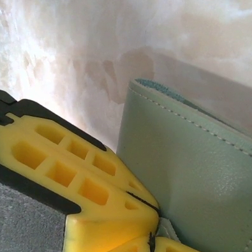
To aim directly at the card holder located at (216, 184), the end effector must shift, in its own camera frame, up.
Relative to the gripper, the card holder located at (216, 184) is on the right.
